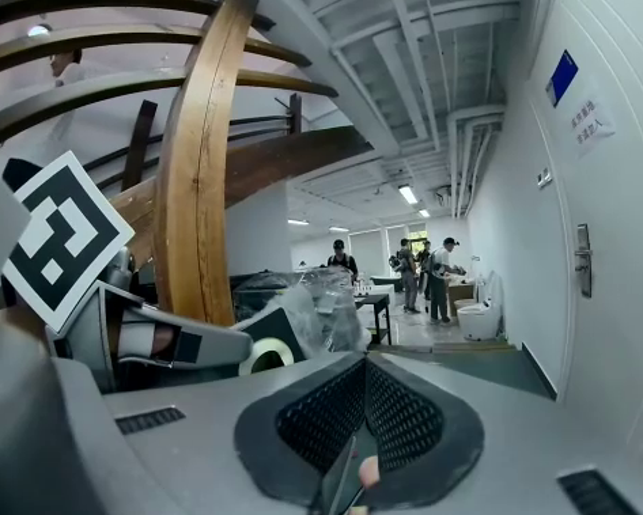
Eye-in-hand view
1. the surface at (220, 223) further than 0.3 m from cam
yes
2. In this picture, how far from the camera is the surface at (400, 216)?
~4.49 m
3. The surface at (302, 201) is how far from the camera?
~4.21 m
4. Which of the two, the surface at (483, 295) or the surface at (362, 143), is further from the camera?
the surface at (483, 295)
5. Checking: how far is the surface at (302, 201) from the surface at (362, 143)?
~2.47 m
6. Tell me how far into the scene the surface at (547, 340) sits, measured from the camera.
~0.85 m
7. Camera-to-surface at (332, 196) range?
~4.07 m
